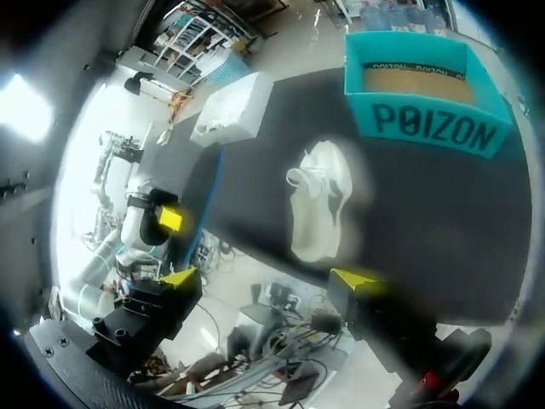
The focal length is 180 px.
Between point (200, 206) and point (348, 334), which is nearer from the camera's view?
point (200, 206)

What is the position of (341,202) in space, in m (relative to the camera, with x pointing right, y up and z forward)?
(0.169, 0.010, 0.381)

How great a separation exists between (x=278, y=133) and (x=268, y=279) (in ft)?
3.348

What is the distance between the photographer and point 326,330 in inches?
34.25

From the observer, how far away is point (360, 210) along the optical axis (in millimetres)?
369

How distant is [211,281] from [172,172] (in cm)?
122.5

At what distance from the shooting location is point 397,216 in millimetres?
313

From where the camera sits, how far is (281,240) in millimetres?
481

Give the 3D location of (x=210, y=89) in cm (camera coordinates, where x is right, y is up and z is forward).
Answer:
(-119.6, 251.2, 311.5)

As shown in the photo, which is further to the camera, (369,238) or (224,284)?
(224,284)

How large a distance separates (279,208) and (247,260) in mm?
1136

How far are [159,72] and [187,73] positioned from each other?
85.3cm

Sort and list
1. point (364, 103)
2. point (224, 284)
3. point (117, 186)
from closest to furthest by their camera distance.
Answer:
point (364, 103), point (224, 284), point (117, 186)

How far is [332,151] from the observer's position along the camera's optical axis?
0.386 meters

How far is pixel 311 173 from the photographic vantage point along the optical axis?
13.83 inches

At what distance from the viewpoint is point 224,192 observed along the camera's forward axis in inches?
26.63

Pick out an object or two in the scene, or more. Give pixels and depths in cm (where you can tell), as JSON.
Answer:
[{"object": "teal shoebox", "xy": [426, 128]}, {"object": "shoe", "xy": [319, 200], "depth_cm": 32.8}]

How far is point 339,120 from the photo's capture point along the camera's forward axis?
0.440m
